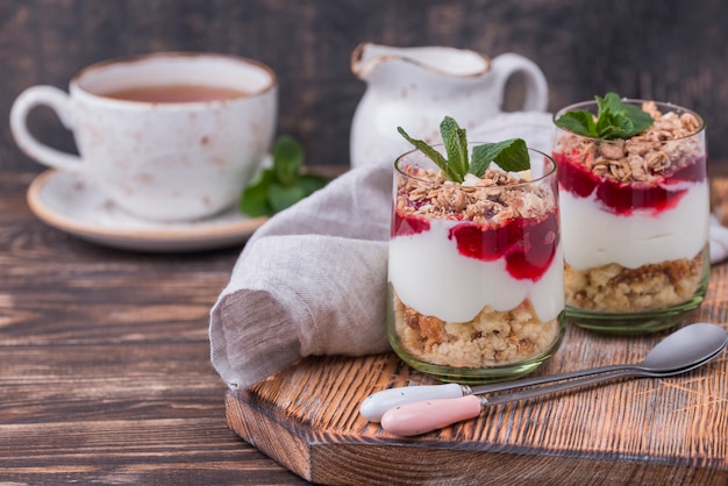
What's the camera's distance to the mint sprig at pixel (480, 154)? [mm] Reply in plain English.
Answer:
The camera is separated from the mint sprig at pixel (480, 154) by 682 millimeters.
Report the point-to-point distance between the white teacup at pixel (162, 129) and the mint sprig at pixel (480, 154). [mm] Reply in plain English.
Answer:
Going straight from the white teacup at pixel (162, 129) to the mint sprig at pixel (480, 154) covers 241 millimeters.
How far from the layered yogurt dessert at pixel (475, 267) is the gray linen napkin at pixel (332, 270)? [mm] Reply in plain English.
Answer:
The layered yogurt dessert at pixel (475, 267) lies at a distance from the gray linen napkin at pixel (332, 270) of about 77 millimeters.
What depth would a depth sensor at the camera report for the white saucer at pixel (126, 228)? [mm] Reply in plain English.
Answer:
By my estimate, the white saucer at pixel (126, 228) is 868 millimeters from the camera.
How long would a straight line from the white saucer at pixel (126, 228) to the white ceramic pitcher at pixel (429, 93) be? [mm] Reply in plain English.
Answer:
The distance from the white saucer at pixel (126, 228) to the white ceramic pitcher at pixel (429, 93) is 173 millimeters.
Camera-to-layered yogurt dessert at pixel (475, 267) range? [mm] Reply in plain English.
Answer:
The layered yogurt dessert at pixel (475, 267) is at a depth of 666 millimeters.
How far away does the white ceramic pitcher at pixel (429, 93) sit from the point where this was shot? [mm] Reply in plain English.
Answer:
The scene depth at the white ceramic pitcher at pixel (429, 93) is 851 millimeters.
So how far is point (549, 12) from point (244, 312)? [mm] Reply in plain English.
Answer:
Point (549, 12) and point (244, 312) are 355 millimeters apart.
